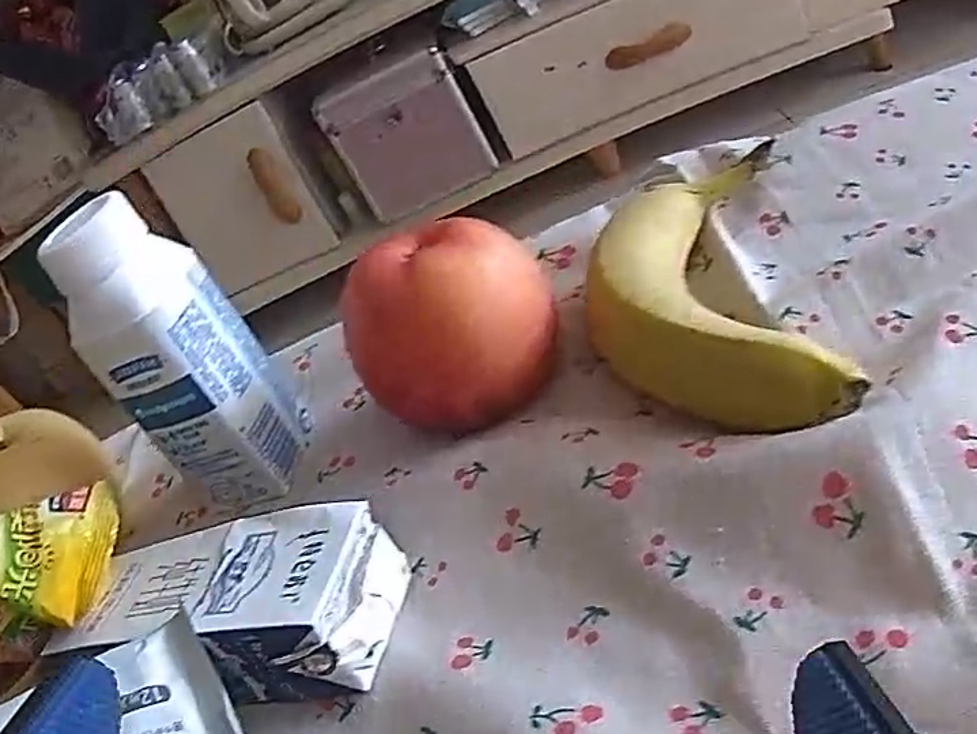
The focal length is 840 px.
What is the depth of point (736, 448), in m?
0.223
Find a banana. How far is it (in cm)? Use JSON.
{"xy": [702, 326], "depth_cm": 24.1}
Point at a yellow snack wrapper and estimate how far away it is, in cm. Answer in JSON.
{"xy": [49, 557], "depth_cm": 27.8}
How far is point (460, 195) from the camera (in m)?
1.302
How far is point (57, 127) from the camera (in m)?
1.329
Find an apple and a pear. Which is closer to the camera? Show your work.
Apple: at (451, 319), depth ≈ 27.8 cm
Pear: at (8, 462), depth ≈ 33.6 cm
Comparison: 27.8 < 33.6
Answer: apple
